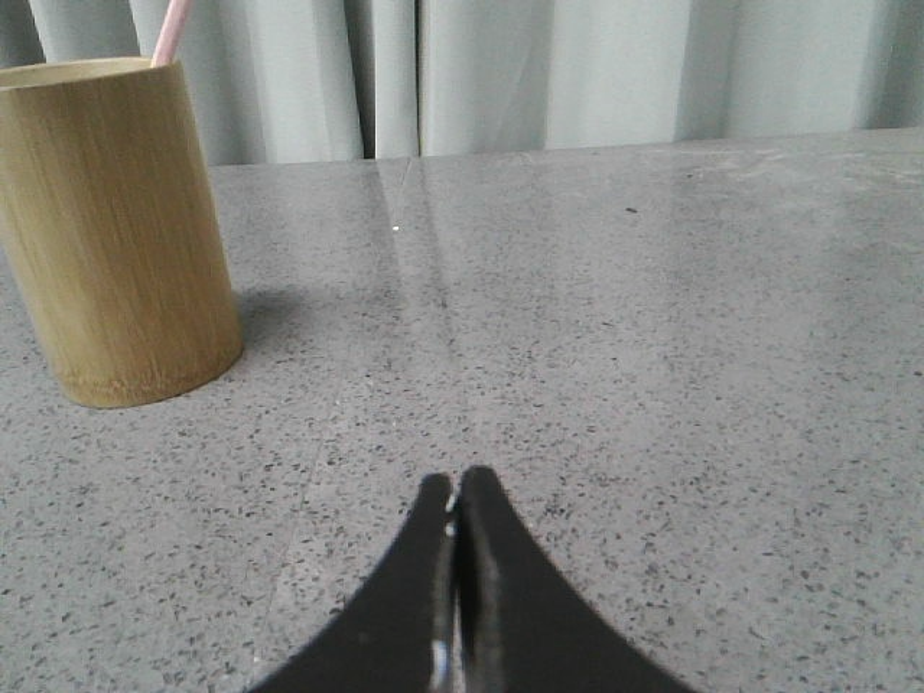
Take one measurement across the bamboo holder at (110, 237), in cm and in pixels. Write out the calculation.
True size ≈ 14.7 cm
Edge pixels: (72, 63), (145, 401)
Size in pixels = √((145 − 72)² + (401 − 63)²) = 346 px
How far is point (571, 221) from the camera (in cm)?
47.6
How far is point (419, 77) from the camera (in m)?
0.638
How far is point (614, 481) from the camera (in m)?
0.237
